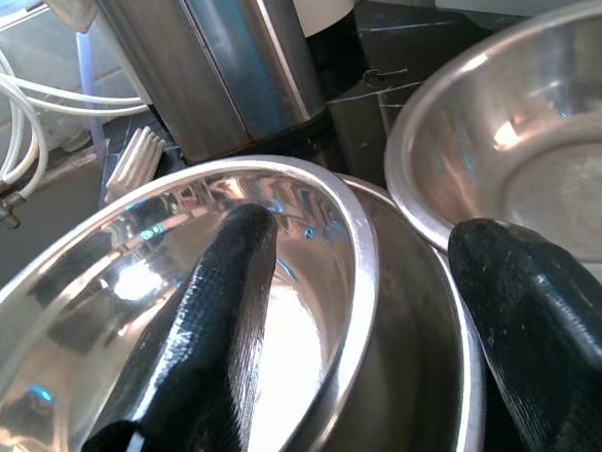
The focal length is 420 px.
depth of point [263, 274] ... 8.4 centimeters.
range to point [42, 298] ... 16.3 centimeters.
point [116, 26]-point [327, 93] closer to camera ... Point [116, 26].
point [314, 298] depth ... 15.2 centimeters.
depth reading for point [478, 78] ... 16.7 centimeters.
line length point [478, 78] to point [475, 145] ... 2.8 centimeters.
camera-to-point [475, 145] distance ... 16.8 centimeters.
